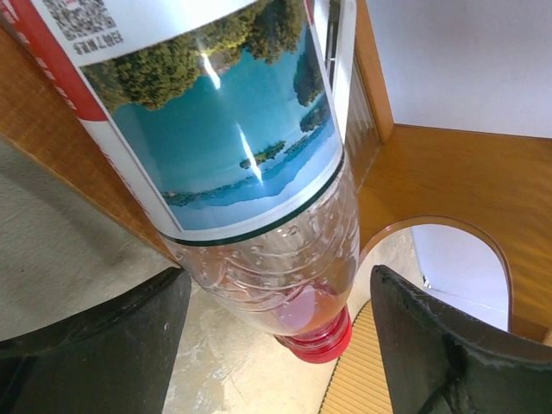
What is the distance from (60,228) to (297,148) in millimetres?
93

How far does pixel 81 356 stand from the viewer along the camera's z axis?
0.07m

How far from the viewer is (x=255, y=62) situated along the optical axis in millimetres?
70

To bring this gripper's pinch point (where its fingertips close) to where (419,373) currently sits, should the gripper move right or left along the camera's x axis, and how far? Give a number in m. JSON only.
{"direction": "right", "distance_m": 0.034}

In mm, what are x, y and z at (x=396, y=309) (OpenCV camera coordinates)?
(36, 31, 109)

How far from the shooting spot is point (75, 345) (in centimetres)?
7.3

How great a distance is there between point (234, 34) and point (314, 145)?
3.2cm

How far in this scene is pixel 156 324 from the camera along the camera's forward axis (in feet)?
0.37

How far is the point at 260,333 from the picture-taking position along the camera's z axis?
0.24 metres

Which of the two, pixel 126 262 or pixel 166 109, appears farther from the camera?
pixel 126 262

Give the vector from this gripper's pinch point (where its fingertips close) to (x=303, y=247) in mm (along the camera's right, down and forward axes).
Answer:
(6, -14, -46)

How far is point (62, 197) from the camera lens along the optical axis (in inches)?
5.07

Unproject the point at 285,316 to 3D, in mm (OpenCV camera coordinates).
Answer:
(3, 36, 122)

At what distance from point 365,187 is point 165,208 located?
0.21 m

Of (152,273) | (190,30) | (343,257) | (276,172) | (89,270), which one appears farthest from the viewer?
(152,273)

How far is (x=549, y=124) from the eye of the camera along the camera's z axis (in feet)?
0.92

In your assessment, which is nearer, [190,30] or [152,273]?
[190,30]

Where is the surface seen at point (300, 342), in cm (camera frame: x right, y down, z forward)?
(1.0, 5.7, 15.4)

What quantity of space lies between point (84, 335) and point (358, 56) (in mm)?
214

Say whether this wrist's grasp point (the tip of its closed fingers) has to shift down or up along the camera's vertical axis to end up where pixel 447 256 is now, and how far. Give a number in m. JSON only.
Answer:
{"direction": "down", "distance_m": 0.053}

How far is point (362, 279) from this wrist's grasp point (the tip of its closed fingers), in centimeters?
24.8

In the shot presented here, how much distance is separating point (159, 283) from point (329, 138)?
7.0 cm

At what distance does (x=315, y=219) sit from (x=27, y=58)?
8.0cm

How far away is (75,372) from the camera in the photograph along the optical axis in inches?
2.86

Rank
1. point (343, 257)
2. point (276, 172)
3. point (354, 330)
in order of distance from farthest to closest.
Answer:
1. point (354, 330)
2. point (343, 257)
3. point (276, 172)

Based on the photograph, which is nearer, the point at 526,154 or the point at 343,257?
the point at 343,257

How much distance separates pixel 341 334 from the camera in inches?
6.22
